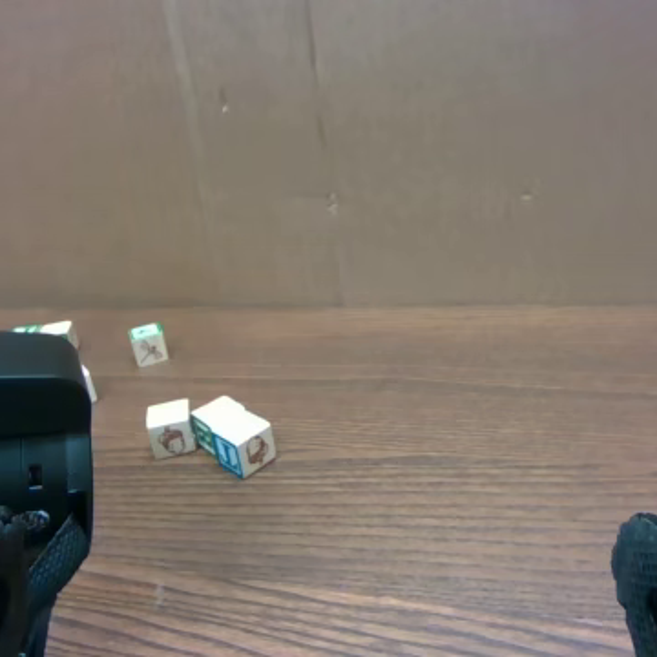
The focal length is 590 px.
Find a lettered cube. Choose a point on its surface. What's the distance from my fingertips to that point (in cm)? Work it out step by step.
Where the fingertips would meet: at (332, 543), depth ≈ 9.5 cm
Lettered cube: at (243, 437), depth ≈ 39.8 cm
Forward = object depth - fingertip depth = 39.8 - 9.5 = 30.3 cm
Right of the fingertips ≈ -6.1 cm
Down from the fingertips ≈ 4.0 cm
Straight-line distance = √(forward² + right² + down²) = √(30.3² + (-6.1)² + 4.0²) = 31.2 cm
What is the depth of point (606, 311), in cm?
57.6
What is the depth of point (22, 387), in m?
0.157
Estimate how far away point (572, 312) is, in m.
0.580
